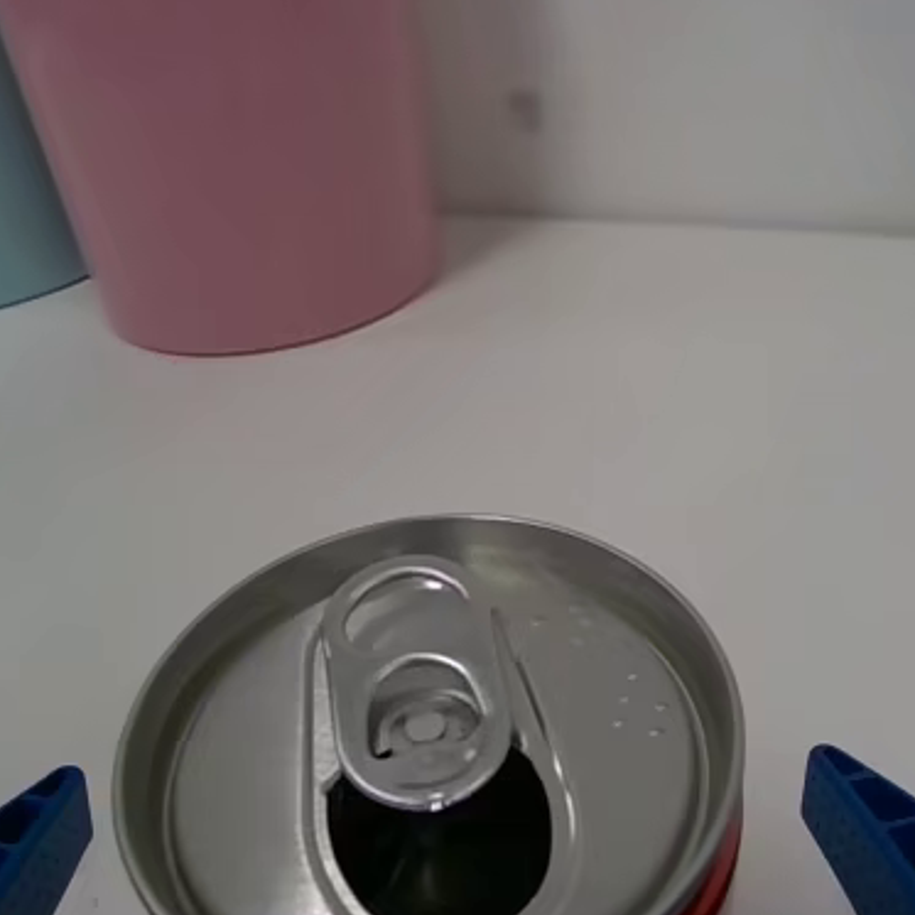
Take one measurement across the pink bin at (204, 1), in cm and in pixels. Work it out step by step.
True size ≈ 13.9 cm
Edge pixels: (7, 42), (407, 3)
Size in pixels = √((407 − 7)² + (42 − 3)²) = 402 px
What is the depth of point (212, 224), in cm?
34.1
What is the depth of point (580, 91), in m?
0.418
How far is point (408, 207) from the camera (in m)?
0.376
